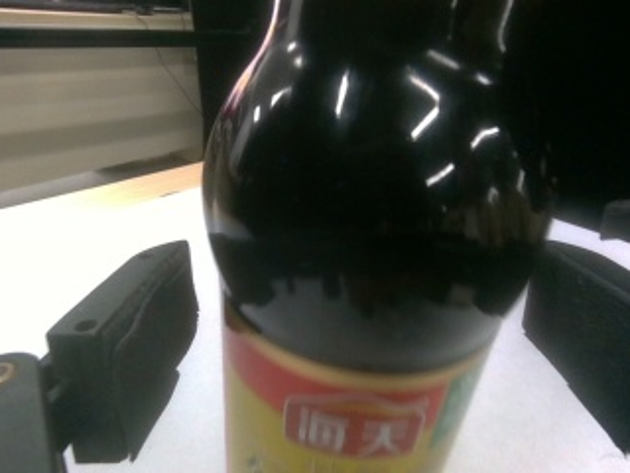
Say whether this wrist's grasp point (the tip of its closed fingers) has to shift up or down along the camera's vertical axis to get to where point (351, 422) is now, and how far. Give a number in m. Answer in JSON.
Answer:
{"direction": "down", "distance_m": 0.027}

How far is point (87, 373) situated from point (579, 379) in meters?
0.087

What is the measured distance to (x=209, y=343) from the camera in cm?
25.1

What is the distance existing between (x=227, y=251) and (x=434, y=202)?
0.030 meters

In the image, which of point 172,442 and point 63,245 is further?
point 63,245

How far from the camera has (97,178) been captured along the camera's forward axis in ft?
5.675

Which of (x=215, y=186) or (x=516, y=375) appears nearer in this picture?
(x=215, y=186)

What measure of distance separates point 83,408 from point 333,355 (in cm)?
3.9

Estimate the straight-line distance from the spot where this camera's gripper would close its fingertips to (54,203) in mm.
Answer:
411

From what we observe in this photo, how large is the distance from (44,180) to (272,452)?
5.291 feet

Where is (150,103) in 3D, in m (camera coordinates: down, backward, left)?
(-0.499, -1.596, 0.616)

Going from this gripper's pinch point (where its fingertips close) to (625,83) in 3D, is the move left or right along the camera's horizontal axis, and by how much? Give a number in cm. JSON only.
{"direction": "right", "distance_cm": 36.4}

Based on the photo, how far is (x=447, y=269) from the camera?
55 millimetres

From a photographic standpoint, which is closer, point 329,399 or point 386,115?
point 386,115

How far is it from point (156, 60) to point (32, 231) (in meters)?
1.381

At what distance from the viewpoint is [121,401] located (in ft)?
0.215

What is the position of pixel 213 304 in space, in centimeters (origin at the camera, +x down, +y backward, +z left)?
(4.5, -28.4, 6.7)

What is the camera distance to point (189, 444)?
195 mm

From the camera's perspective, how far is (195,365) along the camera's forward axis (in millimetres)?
236

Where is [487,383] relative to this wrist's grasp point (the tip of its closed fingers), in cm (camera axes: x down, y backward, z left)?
(7.9, -13.3, -8.9)

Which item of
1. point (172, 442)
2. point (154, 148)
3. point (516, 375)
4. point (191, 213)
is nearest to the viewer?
point (172, 442)

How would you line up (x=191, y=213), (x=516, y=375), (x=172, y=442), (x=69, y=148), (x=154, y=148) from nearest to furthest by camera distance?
1. (x=172, y=442)
2. (x=516, y=375)
3. (x=191, y=213)
4. (x=69, y=148)
5. (x=154, y=148)

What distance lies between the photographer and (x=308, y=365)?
0.062 meters

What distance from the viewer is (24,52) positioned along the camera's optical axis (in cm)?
122.3

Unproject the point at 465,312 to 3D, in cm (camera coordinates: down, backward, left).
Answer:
(1.1, -6.0, -2.1)

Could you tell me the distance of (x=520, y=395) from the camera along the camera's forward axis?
24.0 centimetres
